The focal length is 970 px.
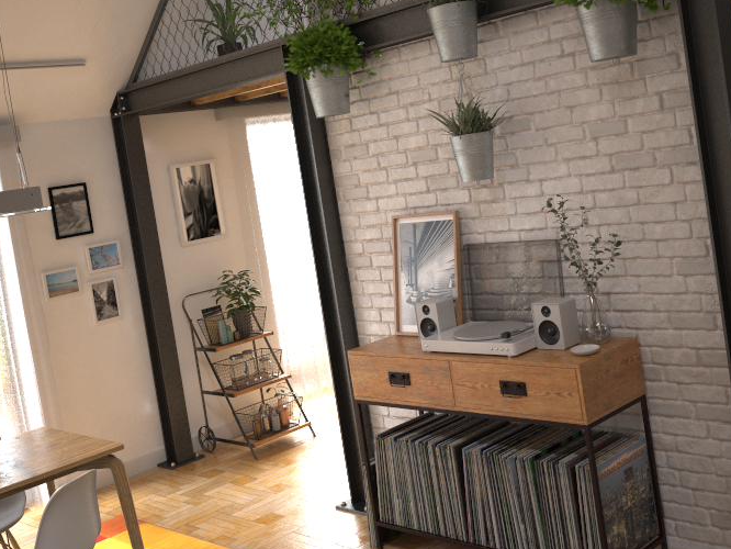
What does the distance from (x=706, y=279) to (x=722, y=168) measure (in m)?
0.44

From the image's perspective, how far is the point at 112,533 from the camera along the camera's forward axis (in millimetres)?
5423

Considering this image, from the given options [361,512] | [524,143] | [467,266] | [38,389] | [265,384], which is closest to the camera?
[524,143]

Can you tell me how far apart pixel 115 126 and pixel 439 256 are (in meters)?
2.84

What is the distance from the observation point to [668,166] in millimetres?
3748

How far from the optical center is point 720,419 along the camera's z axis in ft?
12.5

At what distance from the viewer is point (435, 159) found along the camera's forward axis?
15.0 ft

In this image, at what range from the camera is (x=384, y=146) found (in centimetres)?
479

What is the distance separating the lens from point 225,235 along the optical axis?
23.0ft

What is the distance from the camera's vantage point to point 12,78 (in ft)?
18.5

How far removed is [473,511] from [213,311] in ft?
10.0

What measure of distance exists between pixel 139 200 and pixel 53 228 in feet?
1.92

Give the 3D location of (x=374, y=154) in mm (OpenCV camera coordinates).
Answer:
(47, -603, 4845)

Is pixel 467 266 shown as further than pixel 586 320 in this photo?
Yes

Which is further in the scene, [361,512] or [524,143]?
[361,512]

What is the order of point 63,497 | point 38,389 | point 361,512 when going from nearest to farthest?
point 63,497 < point 361,512 < point 38,389

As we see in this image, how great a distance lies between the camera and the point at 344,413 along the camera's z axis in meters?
5.30

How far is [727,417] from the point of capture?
12.5 feet

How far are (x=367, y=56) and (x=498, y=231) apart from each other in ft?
3.68

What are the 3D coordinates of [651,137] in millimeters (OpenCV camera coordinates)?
(1109, -531, 3774)

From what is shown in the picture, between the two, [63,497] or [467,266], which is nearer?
[63,497]

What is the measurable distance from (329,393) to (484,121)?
3893 mm

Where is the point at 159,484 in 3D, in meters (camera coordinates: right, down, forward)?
(-1.30, 1.32, 6.21)
